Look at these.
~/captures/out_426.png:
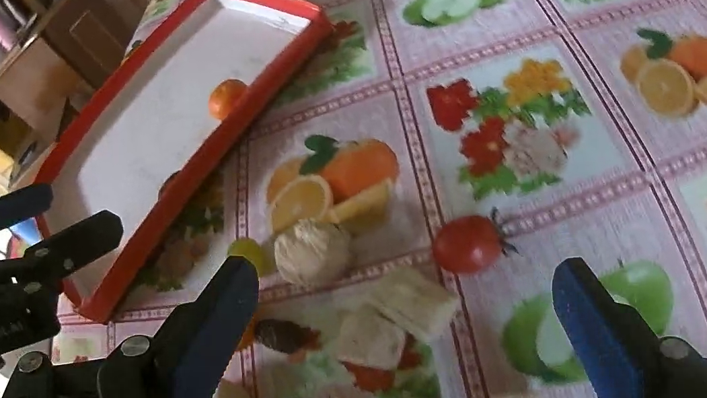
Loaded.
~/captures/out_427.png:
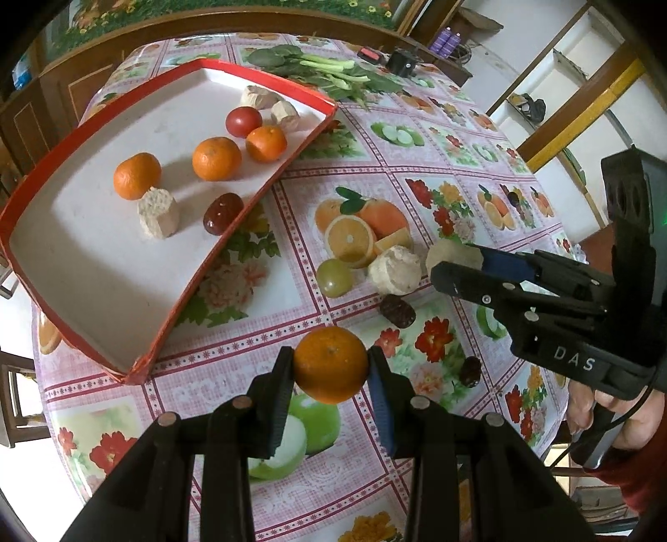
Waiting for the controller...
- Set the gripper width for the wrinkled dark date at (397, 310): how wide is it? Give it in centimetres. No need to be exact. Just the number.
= 2
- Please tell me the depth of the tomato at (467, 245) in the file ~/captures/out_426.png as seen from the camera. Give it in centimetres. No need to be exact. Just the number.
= 18
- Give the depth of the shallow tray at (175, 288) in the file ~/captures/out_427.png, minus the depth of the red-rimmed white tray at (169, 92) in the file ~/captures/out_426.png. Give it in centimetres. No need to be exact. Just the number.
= -21
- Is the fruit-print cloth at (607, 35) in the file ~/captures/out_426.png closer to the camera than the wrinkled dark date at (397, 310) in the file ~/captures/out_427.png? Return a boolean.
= false
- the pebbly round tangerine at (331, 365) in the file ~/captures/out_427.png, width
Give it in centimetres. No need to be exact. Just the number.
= 3
